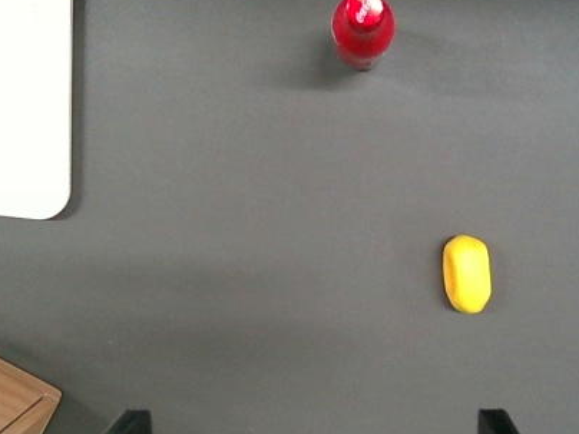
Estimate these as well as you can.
Question: Looking at this photo, what's the depth of the spot at <169, 284>?
A: 1.33m
B: 0.62m
Answer: B

Question: From the camera, how far is the spot at <348, 312>?
A: 2.71m
B: 5.72m
C: 1.28m
D: 0.61m
Answer: D

Question: Depth estimate for the spot at <79, 328>, please.
A: 1.48m
B: 0.64m
C: 2.25m
D: 0.97m
Answer: B

Question: Please report the distance between the lens and the spot at <138, 206>.
A: 0.61m
B: 1.13m
C: 2.11m
Answer: A

Question: What's the camera's distance to the spot at <397, 396>?
A: 0.62m
B: 0.42m
Answer: A

Question: How far into the scene is the spot at <250, 222>, counting from the camera?
A: 0.60m
B: 0.31m
Answer: A

